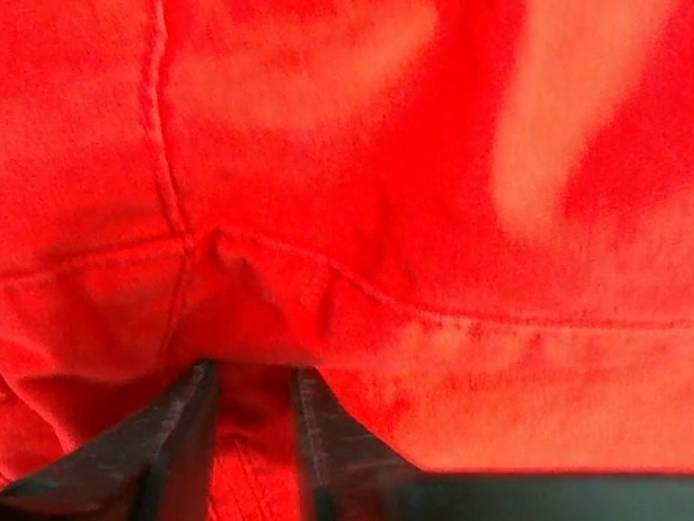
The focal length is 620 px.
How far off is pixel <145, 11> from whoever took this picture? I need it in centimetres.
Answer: 11.8 cm
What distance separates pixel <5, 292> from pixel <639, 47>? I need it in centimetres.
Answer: 13.9 cm
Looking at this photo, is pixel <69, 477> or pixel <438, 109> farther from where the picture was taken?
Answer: pixel <438, 109>
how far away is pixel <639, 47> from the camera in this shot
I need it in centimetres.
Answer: 12.9 cm
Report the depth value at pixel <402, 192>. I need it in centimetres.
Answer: 13.3 cm
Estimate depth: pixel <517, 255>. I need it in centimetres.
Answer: 13.4 cm
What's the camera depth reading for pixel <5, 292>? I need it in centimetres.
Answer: 12.6 cm
